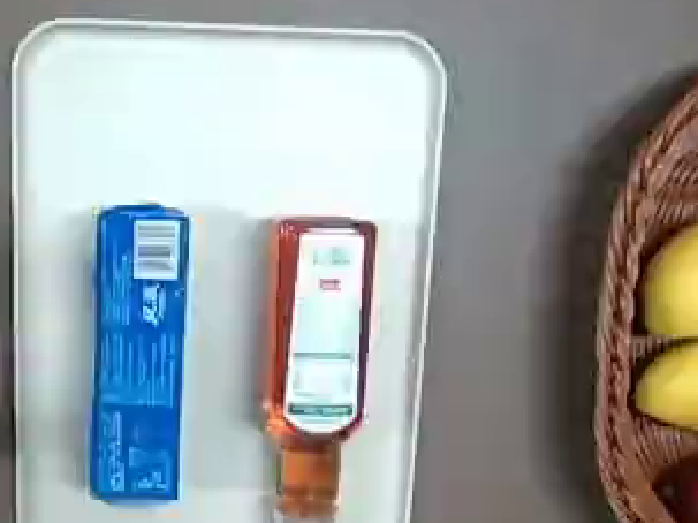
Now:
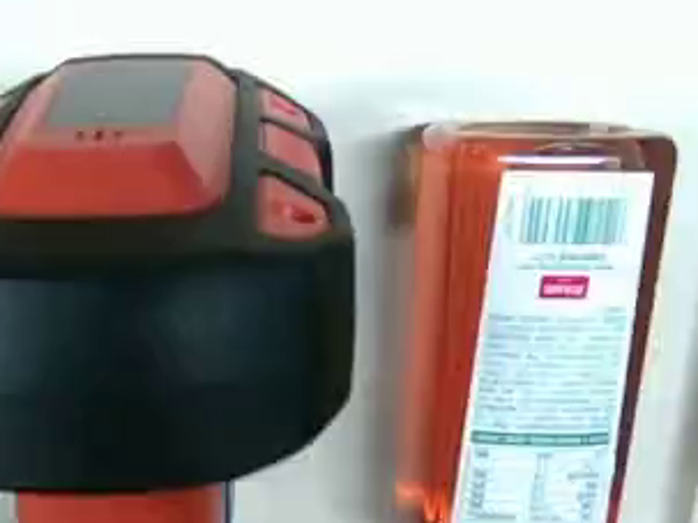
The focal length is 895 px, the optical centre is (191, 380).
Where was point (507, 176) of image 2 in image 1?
[303, 236]
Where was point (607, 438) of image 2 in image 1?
[353, 356]
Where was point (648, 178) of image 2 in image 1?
[361, 238]
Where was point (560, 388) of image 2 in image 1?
[331, 331]
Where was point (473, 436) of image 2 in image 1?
[293, 355]
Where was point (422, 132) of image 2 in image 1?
[273, 221]
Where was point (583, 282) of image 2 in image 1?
[338, 282]
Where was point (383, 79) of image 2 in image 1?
[254, 196]
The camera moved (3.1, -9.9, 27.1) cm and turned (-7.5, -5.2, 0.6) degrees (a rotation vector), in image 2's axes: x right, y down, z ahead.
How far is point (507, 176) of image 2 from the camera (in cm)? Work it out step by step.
Match in image 1: (303, 236)
Lens distortion: small
Without the rotation = (303, 236) rotated by (7.5, 5.2, -0.6) degrees = (389, 107)
Shift in x = 389 - 507 = -118 px
Pixels from centre = 389 - 191 = 198 px
Depth = (focal length * move right - pixels from centre * move ahead) / shift = (895 * 3.1 - 198 * 27.1) / (-118) = (2774.5 - 5365.8) / (-118) = -2591.3 / (-118) = 22.0 cm
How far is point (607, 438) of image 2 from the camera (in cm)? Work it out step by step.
Match in image 1: (353, 356)
Lens distortion: small
Without the rotation = (353, 356) rotated by (7.5, 5.2, -0.6) degrees = (440, 234)
Shift in y = 234 - 438 = -204 px
Pixels from centre = 234 - 380 = -146 px
Depth = (focal length * move down - pixels from centre * move ahead) / shift = (895 * (-9.9) - (-146) * 27.1) / (-204) = (-8860.5 - (-3956.6)) / (-204) = -4903.9 / (-204) = 24.0 cm
